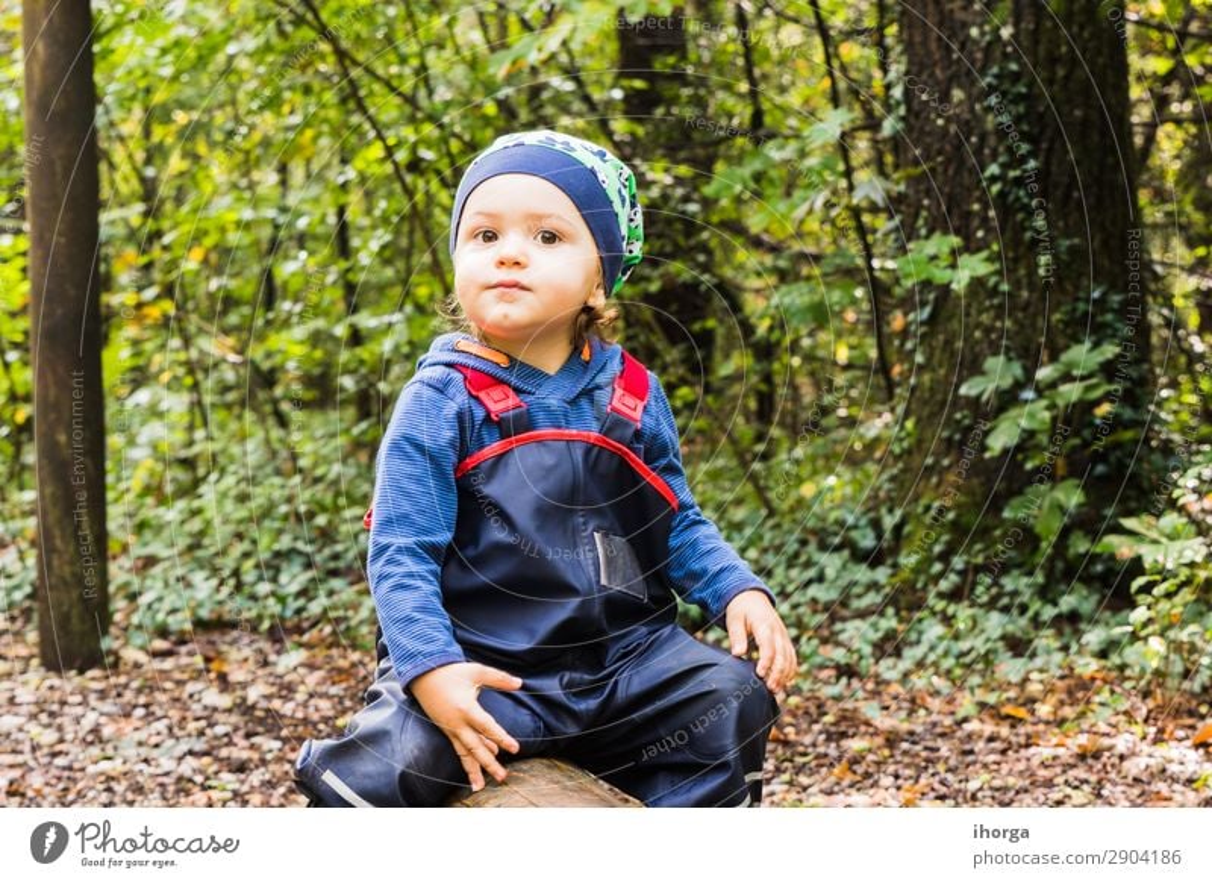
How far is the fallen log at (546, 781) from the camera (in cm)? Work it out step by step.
Opposite edges: (449, 804), (642, 804)
Actual size ≈ 27.5 cm
Size in the image = 642 - 449 = 193 px
Focal length ≈ 1260 px
Distance = focal length × actual size / size in the image = 1260 × 27.5 / 193 = 179.5 cm
